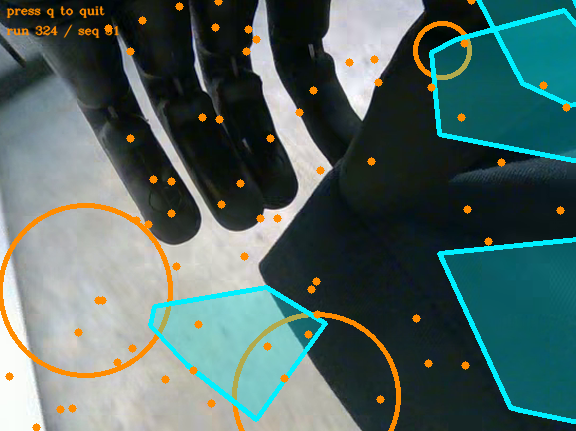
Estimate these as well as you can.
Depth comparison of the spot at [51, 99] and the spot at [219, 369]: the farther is the spot at [51, 99].
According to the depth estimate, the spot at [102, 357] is 0.618 metres from the camera.
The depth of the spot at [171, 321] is 0.625 metres.
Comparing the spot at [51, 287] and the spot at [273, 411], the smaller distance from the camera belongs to the spot at [273, 411].
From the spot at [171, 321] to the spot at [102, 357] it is 0.120 metres.
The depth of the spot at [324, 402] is 0.513 metres.
